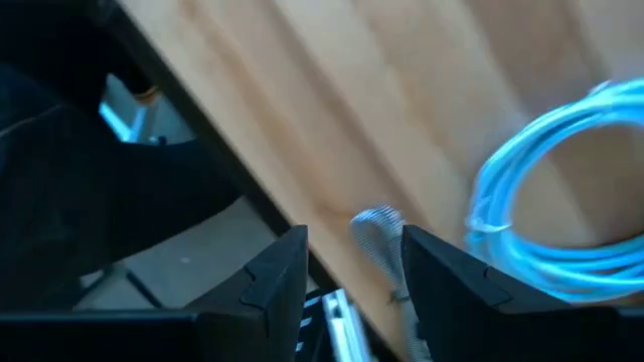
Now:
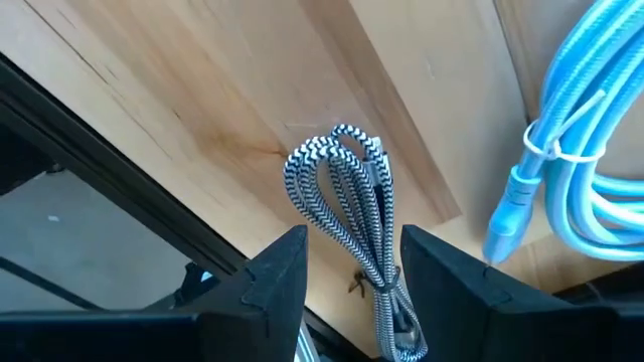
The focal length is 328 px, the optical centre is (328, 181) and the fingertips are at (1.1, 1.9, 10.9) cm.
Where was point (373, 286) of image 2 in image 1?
[399, 298]
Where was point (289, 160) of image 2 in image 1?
[355, 218]
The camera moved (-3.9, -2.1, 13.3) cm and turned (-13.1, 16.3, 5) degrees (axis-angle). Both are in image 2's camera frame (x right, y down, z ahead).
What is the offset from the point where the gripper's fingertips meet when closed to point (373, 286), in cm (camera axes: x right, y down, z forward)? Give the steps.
Same point in image 1: (399, 298)
Lens distortion: small
Without the rotation = (399, 298) rotated by (13.1, -16.3, -5) degrees = (309, 214)
Disparity in y = 214 - 286 = -72 px
Pixels from centre = 214 - 181 = 33 px
Depth = (focal length * move down - pixels from centre * move ahead) / disparity = (328 * (-2.1) - 33 * 13.3) / (-72) = (-688.8 - 438.9) / (-72) = -1127.7 / (-72) = 15.7 cm
Right of the camera = (x - centre x) * depth / focal length = (373 - 328) * 15.7 / 328 = 2.2 cm
Down from the camera = (y - centre y) * depth / focal length = (286 - 181) * 15.7 / 328 = 5.0 cm
From the fingertips = (right, down, depth) - fingertips = (2.2, 5.0, 15.7) - (1.1, 1.9, 10.9) = (1.1, 3.1, 4.8) cm
If I closed now, would that point be between the fingertips? no
